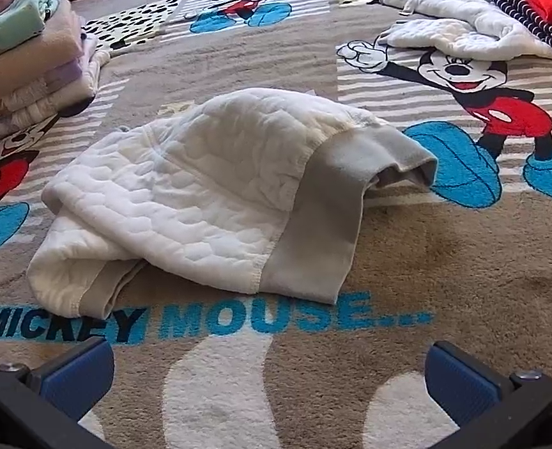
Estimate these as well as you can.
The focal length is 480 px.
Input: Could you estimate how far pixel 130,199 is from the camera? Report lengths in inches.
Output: Maybe 15.0 in.
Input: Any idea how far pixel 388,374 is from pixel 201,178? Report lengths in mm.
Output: Roughly 212 mm.
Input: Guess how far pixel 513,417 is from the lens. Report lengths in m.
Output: The camera is 0.070 m from pixel 513,417.
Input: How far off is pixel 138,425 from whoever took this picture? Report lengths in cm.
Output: Roughly 27.7 cm from the viewpoint.
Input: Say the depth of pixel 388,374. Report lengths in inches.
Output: Somewhere near 10.7 in.
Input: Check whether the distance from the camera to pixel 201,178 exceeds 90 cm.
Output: nope
